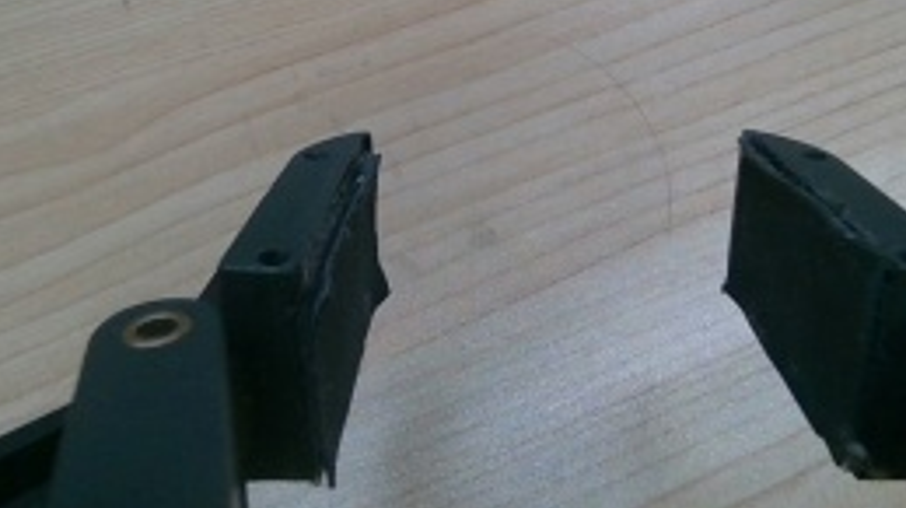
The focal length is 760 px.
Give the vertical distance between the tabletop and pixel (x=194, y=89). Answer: Its height is 0.0 inches.
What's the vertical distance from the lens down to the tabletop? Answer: The camera is at 5.5 inches.
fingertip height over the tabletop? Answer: The tips are 1.6 inches up.
